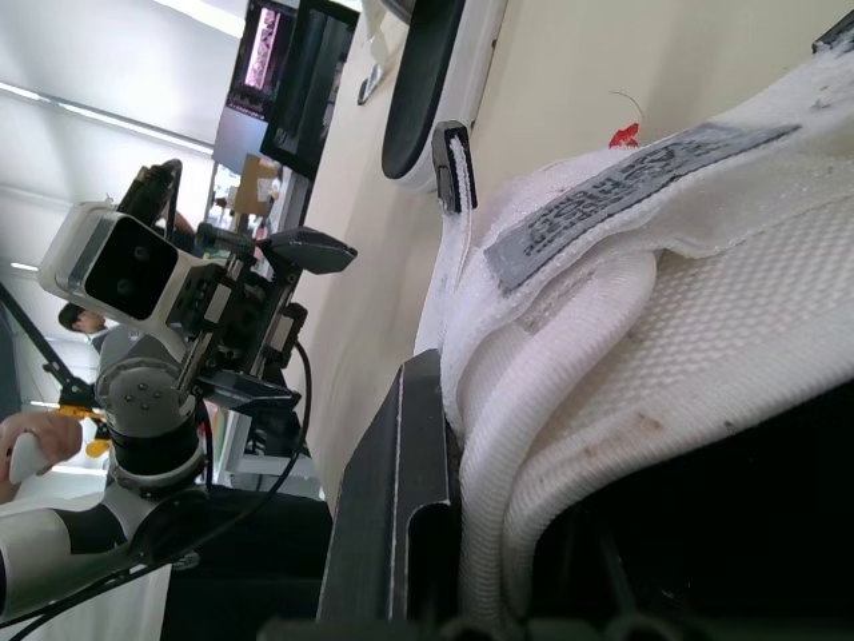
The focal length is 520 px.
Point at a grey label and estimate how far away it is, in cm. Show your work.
Position in the image: (627, 194)
Edge pixels: (491, 268), (736, 129)
Apparent size = √((736 - 491)² + (268 - 129)²) = 282 px
Real size ≈ 3.6 cm
Distance = focal length × real size / apparent size = 520 × 3.6 / 282 = 6.6 cm
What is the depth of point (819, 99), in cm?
6.4
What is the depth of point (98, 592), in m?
0.34
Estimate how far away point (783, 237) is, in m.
0.06
